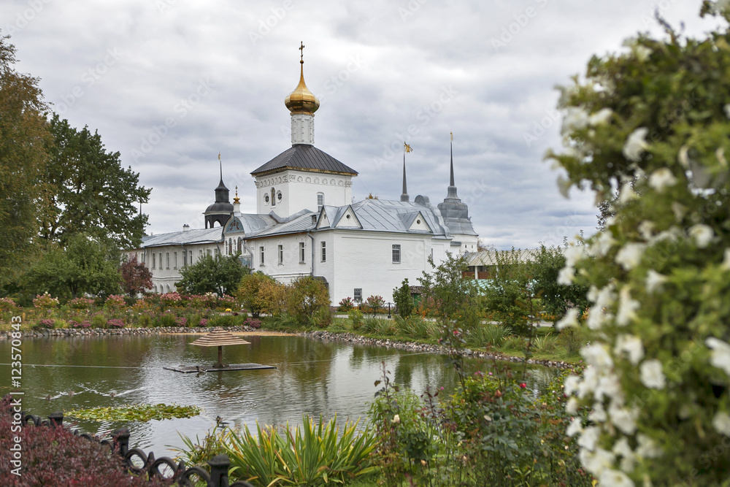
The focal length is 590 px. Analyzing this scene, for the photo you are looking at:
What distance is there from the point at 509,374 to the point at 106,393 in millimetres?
9583

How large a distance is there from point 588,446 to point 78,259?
37.1m

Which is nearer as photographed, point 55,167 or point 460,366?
point 460,366

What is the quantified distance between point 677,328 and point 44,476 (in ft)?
14.1

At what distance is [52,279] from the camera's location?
34.0 metres

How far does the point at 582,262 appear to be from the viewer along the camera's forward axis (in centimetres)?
212

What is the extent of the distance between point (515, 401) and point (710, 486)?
359cm

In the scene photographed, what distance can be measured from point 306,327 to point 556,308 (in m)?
13.3

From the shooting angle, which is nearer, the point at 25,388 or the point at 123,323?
the point at 25,388

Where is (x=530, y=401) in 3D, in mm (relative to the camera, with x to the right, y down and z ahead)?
(1549, 1484, 5516)

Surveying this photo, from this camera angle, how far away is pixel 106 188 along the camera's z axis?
144 ft

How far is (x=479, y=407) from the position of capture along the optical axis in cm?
543

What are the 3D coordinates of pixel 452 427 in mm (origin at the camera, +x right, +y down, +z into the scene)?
(875, 1830, 5855)

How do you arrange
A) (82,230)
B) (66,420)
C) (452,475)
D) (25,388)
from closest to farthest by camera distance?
1. (452,475)
2. (66,420)
3. (25,388)
4. (82,230)

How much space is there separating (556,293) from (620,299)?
19.4 m

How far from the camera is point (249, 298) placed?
1331 inches

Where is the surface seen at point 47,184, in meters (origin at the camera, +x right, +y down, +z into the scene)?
(-10.29, -1.91, 19.05)

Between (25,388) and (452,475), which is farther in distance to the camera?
(25,388)

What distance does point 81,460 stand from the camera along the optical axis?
4.64 m

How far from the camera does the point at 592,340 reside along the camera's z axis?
2.26 m

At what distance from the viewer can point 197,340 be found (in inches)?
602

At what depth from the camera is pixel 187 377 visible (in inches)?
578

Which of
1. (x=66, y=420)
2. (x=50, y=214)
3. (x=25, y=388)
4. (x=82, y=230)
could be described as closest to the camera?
(x=66, y=420)
